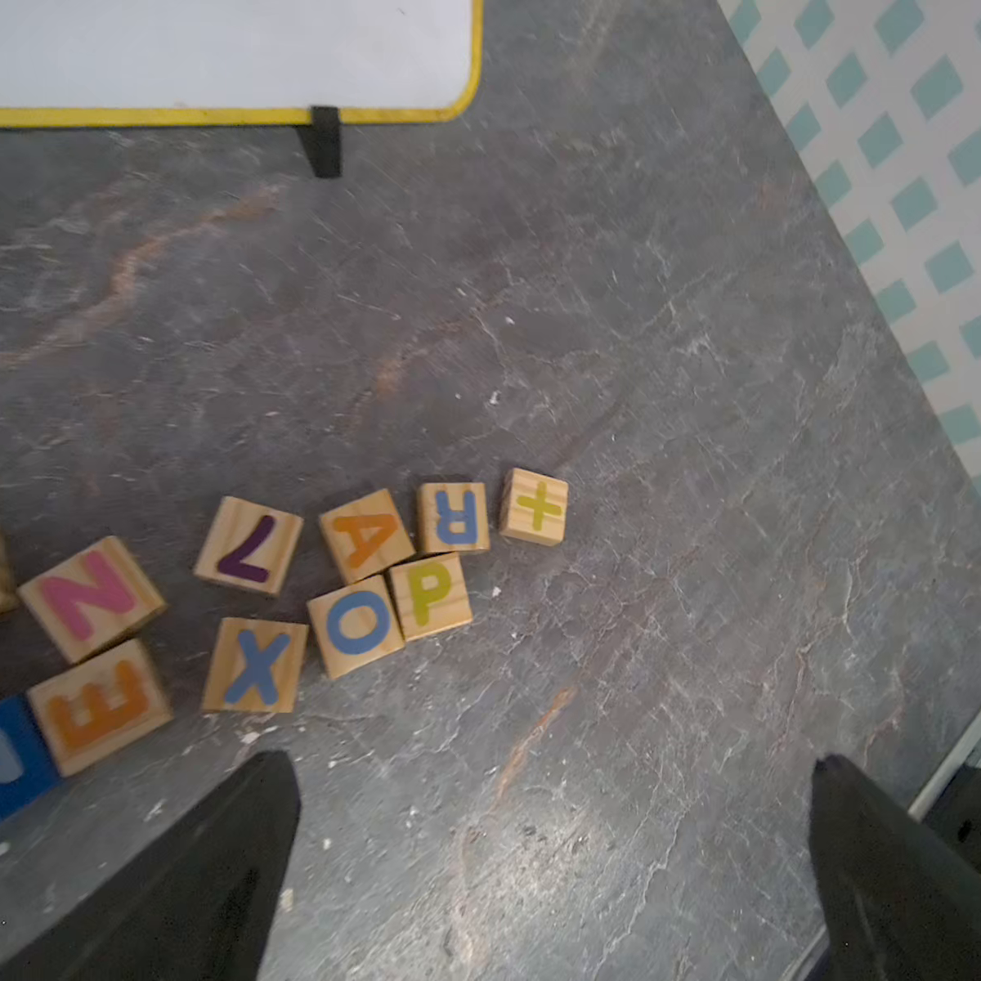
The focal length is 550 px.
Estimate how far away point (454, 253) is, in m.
0.309
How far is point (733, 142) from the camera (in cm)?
46.0
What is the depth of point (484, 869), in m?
0.226
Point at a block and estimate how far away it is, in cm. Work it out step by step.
Location: (365, 536)
Opposite edges: (352, 502), (381, 571)
Size in the image = √((381 - 352)² + (571 - 502)²) = 75 px
Physical size ≈ 3.0 cm
Depth = focal length × physical size / size in the image = 550 × 3.0 / 75 = 22.0 cm
